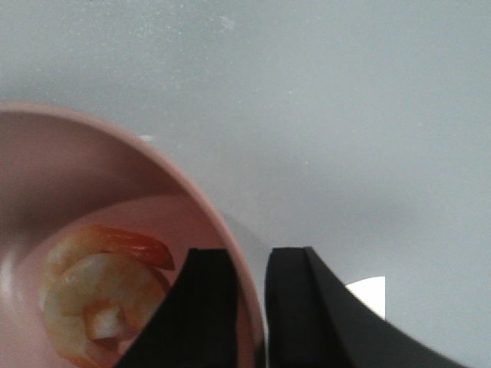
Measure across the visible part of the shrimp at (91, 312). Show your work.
True size ≈ 4.6 cm
Opposite edges: (59, 354), (134, 258)
Apparent size = √((134 − 59)² + (354 − 258)²) = 122 px
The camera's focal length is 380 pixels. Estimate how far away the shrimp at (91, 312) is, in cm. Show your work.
Depth = focal length × true size / apparent size = 380 × 4.6 / 122 = 14.3 cm
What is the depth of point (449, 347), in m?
0.15
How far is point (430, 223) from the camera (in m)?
0.15
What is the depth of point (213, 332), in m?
0.07
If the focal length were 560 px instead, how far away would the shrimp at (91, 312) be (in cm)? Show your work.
Depth = focal length × true size / apparent size = 560 × 4.6 / 122 = 21.1 cm
